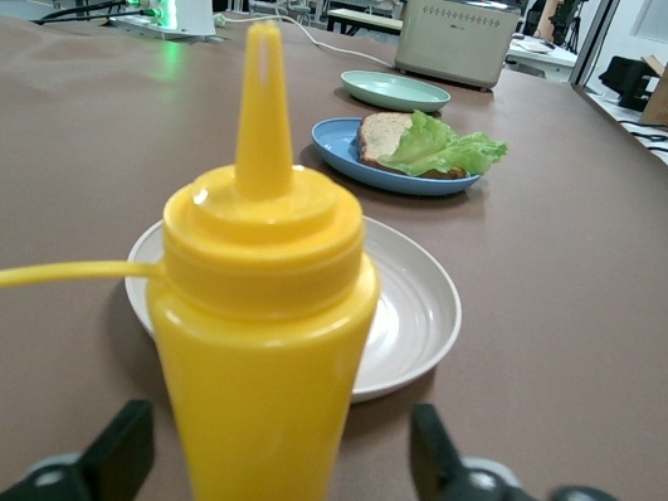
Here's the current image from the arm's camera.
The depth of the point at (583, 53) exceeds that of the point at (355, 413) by 132.7 centimetres.
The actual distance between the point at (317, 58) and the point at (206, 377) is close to 113.0 centimetres.
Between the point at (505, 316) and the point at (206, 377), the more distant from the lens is the point at (505, 316).
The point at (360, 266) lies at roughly 8.9 centimetres from the camera.
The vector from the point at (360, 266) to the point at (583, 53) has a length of 179.7 centimetres.
